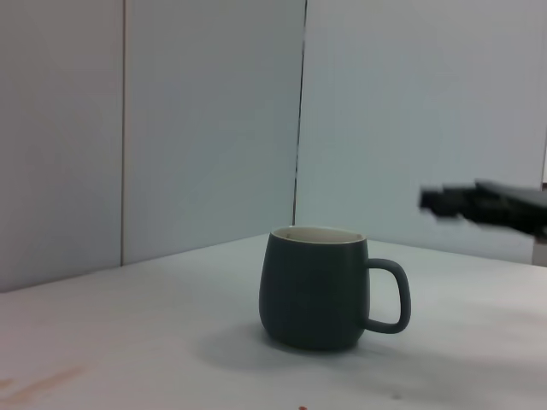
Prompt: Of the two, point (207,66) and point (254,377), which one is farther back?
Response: point (207,66)

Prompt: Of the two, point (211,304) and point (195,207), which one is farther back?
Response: point (195,207)

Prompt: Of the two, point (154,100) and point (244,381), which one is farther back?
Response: point (154,100)

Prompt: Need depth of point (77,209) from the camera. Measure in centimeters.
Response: 57.8 centimetres

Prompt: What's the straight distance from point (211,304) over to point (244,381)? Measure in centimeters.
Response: 16.9 centimetres

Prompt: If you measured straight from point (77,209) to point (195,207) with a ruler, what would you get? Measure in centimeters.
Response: 19.7 centimetres

